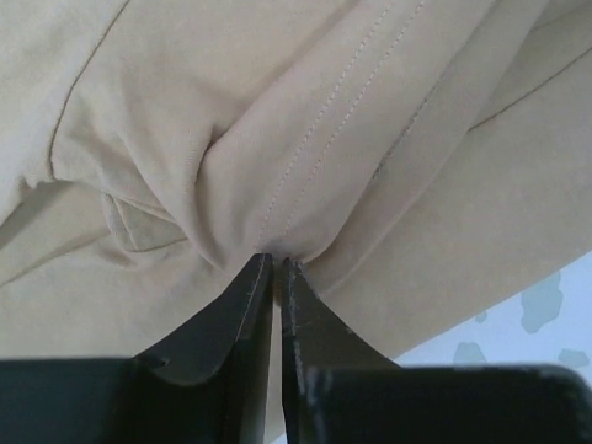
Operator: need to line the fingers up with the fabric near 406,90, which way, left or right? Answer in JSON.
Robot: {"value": "right"}
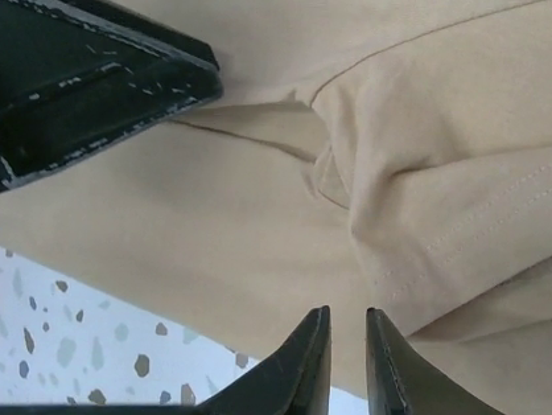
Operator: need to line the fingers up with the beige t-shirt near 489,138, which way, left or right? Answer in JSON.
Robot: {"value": "right"}
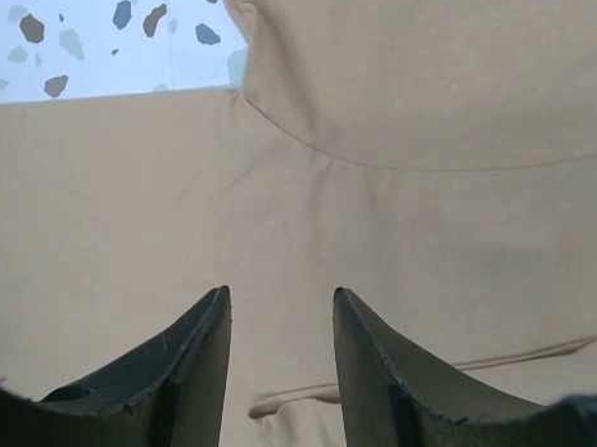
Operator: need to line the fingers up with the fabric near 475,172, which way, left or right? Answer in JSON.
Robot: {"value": "right"}
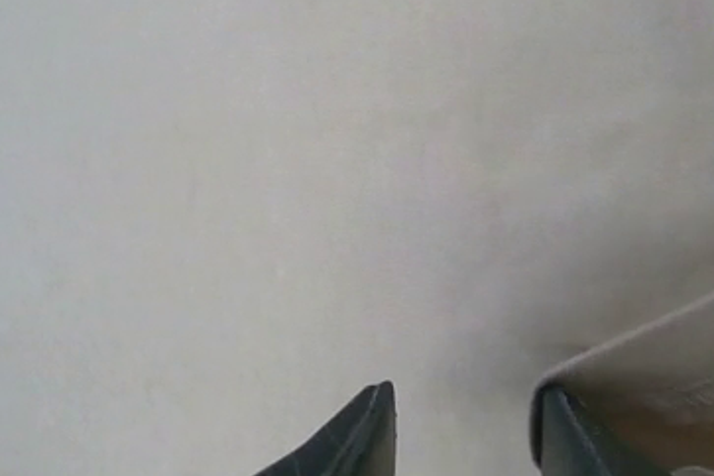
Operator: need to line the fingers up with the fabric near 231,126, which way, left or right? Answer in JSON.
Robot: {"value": "left"}
